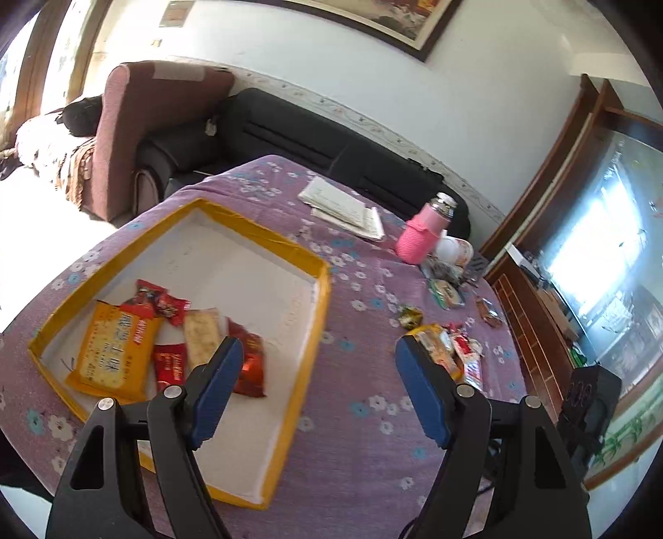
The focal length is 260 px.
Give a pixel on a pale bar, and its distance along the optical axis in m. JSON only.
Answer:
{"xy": [202, 340], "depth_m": 0.230}

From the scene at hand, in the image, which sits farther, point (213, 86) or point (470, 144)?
point (470, 144)

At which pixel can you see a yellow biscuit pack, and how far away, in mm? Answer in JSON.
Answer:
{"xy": [114, 353], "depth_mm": 162}

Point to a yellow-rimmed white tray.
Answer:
[319,290]

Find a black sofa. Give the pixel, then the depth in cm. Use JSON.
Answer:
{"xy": [315, 141], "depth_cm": 144.5}

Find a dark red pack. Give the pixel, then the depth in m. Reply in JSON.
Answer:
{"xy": [250, 365], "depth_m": 0.213}

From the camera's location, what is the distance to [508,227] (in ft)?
4.812

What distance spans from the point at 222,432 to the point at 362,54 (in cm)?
197.5

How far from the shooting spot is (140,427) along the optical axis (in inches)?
2.22

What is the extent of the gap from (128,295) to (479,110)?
211.5 cm

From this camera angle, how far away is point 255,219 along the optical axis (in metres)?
0.429

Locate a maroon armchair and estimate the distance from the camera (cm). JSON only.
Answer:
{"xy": [145, 125], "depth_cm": 93.5}

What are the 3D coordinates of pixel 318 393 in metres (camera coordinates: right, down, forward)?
(-0.001, 0.134, 0.261)

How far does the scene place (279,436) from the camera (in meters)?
0.195

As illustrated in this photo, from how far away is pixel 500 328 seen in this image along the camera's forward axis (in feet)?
1.903

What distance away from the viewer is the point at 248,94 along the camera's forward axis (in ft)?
4.438

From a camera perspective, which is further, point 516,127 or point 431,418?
point 516,127

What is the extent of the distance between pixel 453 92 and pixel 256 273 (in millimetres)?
1878

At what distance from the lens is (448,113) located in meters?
1.382

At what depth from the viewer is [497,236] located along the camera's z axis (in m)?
1.534

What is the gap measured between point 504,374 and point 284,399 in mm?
516

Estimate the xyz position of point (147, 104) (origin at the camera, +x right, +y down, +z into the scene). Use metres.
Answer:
(-0.850, -0.829, 0.844)

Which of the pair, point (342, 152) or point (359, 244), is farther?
point (342, 152)
